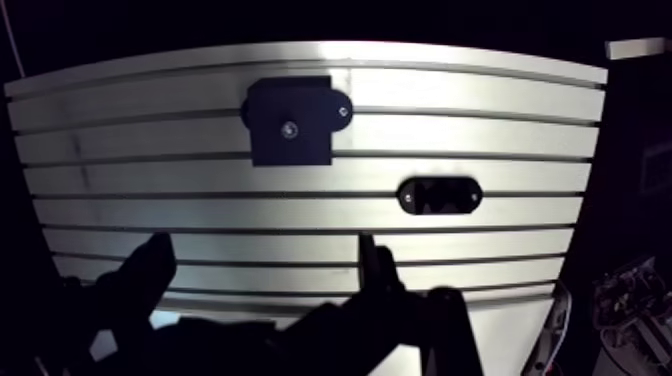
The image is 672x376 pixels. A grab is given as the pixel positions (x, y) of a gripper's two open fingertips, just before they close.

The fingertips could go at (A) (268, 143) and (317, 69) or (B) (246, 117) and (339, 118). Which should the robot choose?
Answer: B

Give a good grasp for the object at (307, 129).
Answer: [[246, 120], [339, 119]]

